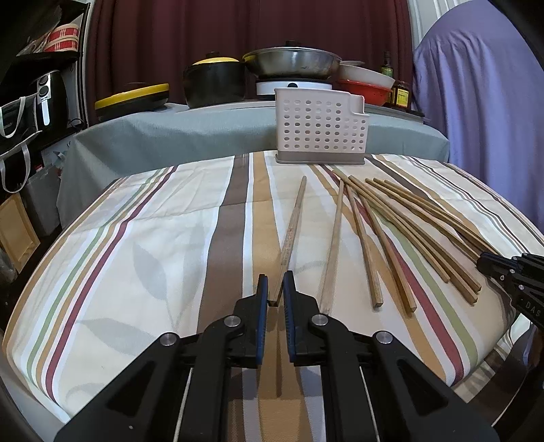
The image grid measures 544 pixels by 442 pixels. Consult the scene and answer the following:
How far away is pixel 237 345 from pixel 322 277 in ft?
0.337

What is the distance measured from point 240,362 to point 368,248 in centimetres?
15.0

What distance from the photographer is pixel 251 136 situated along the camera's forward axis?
48.9cm

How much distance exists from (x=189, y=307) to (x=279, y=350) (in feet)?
0.232

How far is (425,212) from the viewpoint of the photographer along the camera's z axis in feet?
0.777

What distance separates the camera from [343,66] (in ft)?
1.728

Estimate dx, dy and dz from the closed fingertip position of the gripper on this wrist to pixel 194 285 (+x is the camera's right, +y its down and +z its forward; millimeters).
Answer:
(-62, 10, 20)

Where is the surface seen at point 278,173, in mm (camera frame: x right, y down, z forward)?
(6, -94, 346)

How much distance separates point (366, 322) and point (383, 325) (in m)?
0.013

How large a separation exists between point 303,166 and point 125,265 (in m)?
0.329

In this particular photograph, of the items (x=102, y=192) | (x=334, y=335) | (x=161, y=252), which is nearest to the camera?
(x=334, y=335)

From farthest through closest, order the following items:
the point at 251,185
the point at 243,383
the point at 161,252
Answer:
1. the point at 251,185
2. the point at 161,252
3. the point at 243,383

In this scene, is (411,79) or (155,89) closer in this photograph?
(155,89)

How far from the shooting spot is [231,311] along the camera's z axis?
0.437ft

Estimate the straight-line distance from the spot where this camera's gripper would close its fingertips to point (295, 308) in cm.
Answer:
4.2

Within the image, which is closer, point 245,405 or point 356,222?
point 245,405

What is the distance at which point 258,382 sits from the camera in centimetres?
9.2

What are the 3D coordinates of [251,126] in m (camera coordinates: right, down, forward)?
(-0.059, -0.257, 0.481)

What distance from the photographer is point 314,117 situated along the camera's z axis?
0.336 meters

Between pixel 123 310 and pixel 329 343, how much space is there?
0.154 meters

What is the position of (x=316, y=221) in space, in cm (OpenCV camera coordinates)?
(4.5, -0.8, 22.1)

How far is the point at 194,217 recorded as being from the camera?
0.229 metres

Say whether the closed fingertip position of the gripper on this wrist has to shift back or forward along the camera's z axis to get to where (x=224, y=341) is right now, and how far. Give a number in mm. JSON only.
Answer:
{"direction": "back", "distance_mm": 64}

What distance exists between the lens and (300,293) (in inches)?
3.98

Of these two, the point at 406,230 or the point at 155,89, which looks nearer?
the point at 406,230

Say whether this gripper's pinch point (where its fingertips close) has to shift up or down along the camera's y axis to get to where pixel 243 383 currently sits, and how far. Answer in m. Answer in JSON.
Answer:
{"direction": "down", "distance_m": 0.051}

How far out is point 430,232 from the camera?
0.199m
